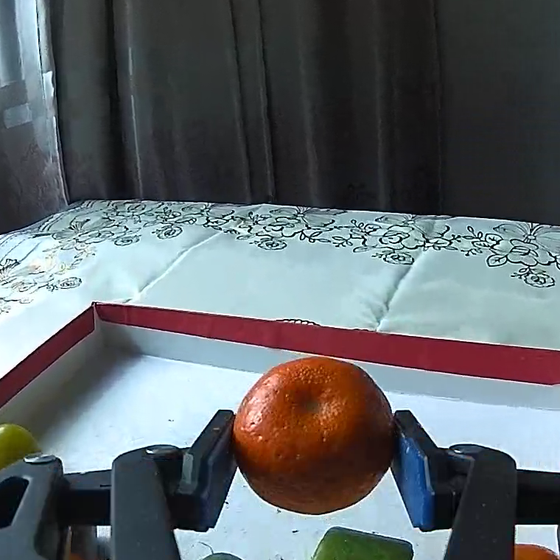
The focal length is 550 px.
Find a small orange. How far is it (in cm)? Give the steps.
Location: (312, 430)
Edge pixels: (233, 443), (392, 427)
Span in pixels = √((392 - 233)² + (443 - 427)²) = 160 px
True span ≈ 3.7 cm
Distance = focal length · true span / span in pixels = 550 · 3.7 / 160 = 12.7 cm
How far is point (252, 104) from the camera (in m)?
0.885
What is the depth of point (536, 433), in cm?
26.2
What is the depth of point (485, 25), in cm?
105.2
